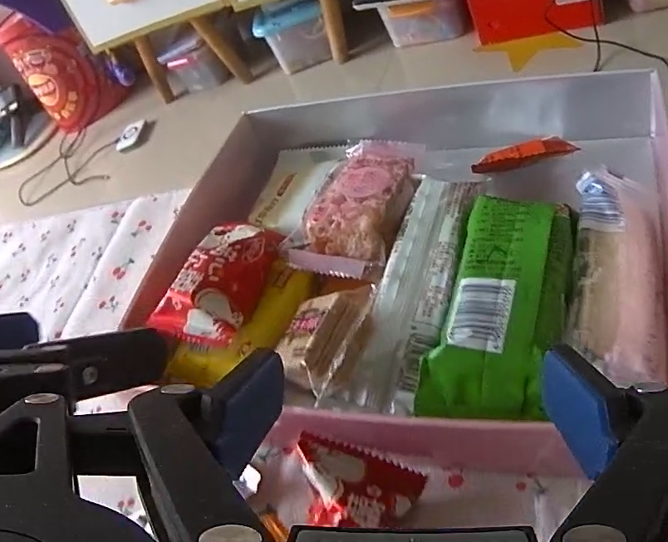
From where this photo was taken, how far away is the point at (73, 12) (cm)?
117.1
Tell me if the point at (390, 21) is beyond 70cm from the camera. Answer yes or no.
yes
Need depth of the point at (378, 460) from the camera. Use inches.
9.0
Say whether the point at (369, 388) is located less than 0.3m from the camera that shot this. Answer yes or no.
yes
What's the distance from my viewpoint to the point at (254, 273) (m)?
0.296
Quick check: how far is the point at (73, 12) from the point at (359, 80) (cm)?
65.2
